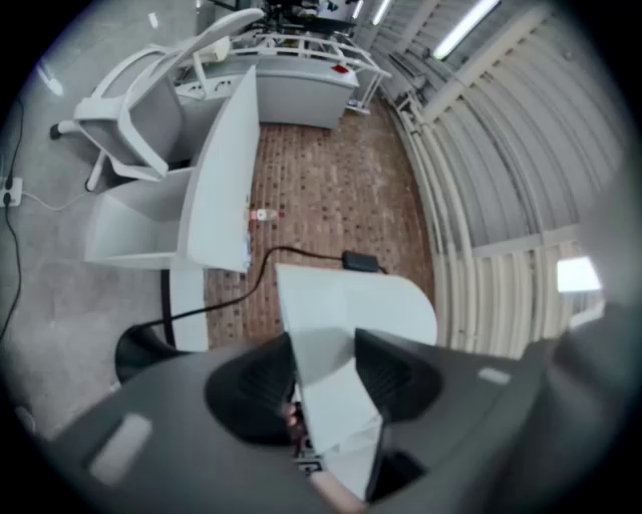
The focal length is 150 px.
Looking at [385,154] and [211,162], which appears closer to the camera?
[211,162]

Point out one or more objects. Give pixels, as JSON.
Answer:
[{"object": "shade wall", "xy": [346, 306]}]

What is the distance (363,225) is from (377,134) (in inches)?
53.02

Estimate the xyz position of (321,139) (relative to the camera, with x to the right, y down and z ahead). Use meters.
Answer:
(-0.008, -1.207, 1.322)

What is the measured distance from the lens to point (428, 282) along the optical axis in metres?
1.396

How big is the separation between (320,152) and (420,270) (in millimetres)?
1551

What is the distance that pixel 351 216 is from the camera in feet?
4.165

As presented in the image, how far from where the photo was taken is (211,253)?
433 mm

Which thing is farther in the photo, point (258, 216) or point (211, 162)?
point (258, 216)

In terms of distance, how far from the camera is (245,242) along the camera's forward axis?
32.06 inches

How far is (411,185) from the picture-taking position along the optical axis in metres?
1.530

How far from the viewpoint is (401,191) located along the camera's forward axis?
1470 mm

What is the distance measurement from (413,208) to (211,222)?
1782 mm

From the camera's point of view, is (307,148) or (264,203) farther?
(307,148)

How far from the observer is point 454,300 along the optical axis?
45.01 inches

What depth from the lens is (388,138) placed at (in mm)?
1581

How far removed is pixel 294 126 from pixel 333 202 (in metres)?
0.959

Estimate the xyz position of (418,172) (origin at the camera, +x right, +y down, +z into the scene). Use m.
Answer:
(1.216, -1.063, 1.569)
